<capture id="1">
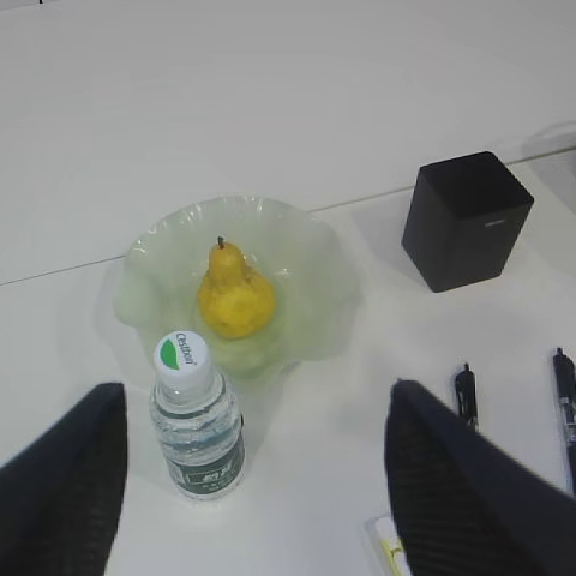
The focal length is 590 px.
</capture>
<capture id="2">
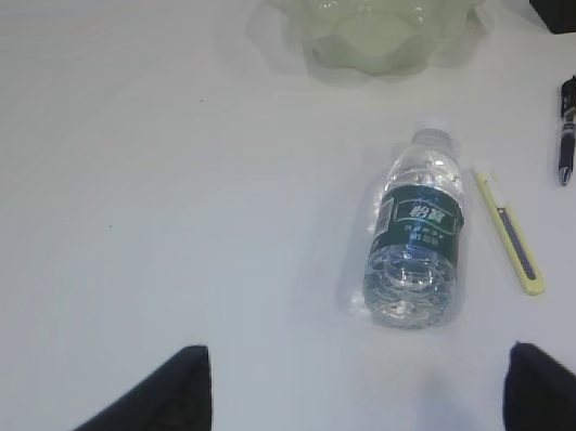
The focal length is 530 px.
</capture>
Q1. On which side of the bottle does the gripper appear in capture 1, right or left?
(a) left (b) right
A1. b

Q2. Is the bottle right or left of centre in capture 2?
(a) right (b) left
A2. a

